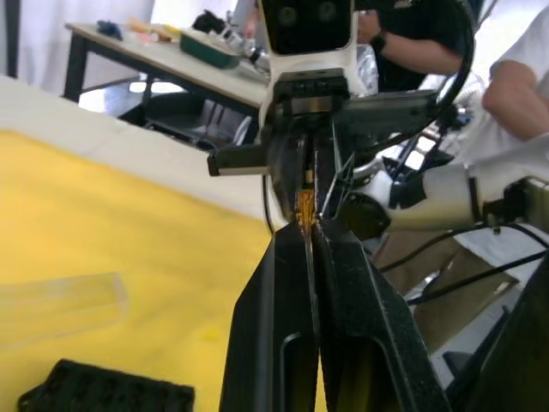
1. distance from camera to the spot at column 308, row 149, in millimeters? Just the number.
157
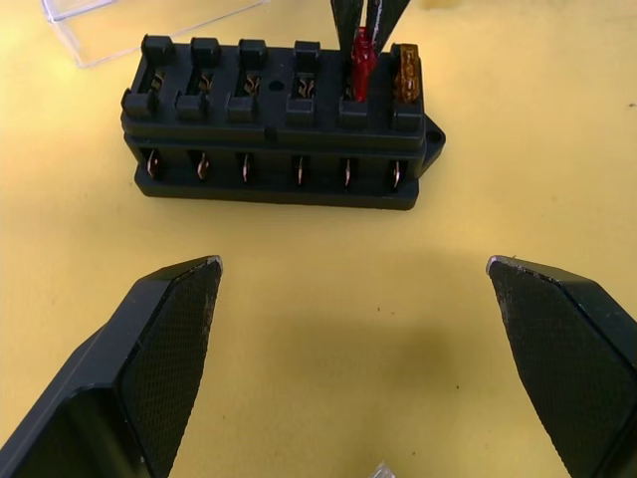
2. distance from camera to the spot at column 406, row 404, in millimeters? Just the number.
100
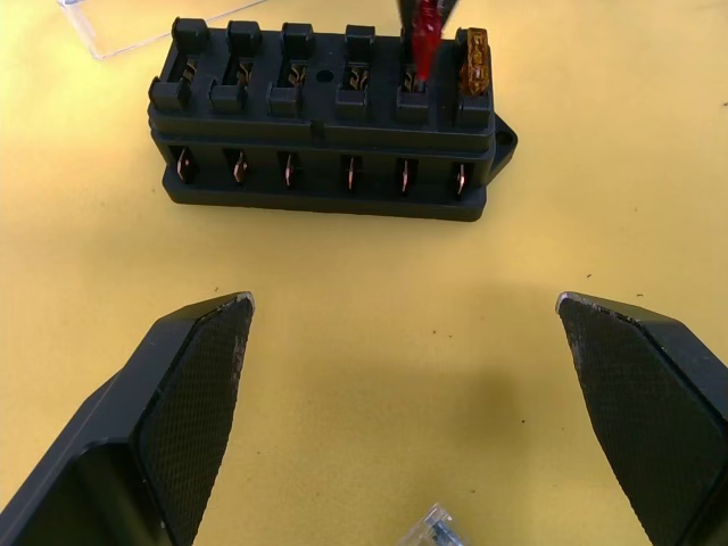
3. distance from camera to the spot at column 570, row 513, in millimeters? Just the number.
93
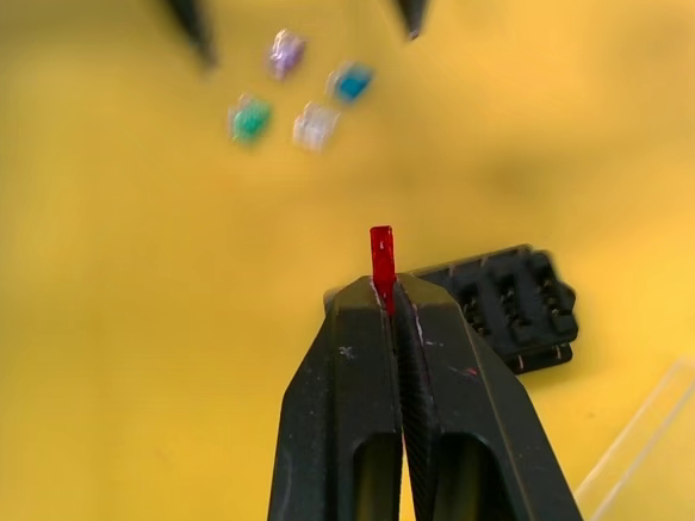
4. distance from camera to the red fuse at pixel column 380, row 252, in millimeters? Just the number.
94
